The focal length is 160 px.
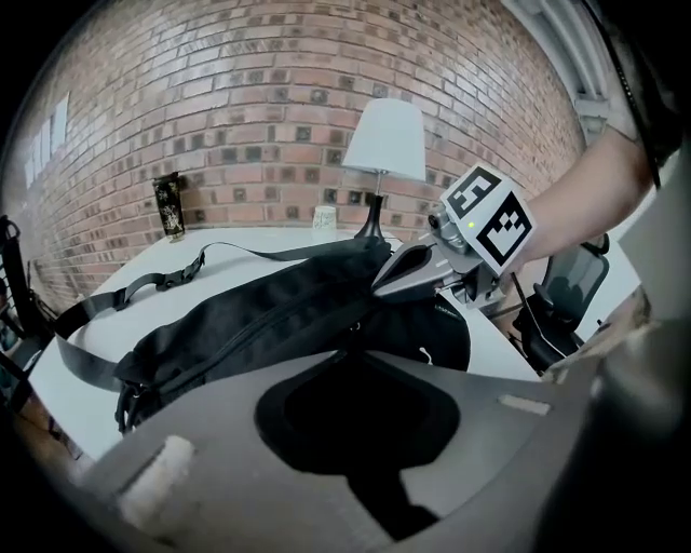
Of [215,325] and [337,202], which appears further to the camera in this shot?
[337,202]

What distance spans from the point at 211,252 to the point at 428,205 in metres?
0.71

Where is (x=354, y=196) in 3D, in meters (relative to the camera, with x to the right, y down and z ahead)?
(0.027, -0.253, 0.505)

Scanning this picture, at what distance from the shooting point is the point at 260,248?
355 mm

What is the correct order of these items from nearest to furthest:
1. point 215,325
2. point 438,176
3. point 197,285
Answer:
point 215,325, point 197,285, point 438,176

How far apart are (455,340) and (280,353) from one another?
17.9 cm

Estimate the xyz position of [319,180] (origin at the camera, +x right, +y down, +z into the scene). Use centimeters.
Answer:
(-8.4, -28.4, 45.9)

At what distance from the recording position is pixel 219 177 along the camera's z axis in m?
0.38

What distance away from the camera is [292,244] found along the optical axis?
39.3 cm

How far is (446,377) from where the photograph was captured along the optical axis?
0.223 ft

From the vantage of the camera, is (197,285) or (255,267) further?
(255,267)

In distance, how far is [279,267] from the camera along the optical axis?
0.29 metres

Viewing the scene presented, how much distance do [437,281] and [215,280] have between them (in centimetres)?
32.9

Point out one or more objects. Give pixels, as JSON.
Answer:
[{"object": "dark can", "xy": [168, 206]}]

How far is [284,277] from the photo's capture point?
161 millimetres

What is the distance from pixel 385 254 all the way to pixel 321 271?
12.1cm

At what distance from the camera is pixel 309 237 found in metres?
0.45

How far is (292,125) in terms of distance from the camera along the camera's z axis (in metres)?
0.36
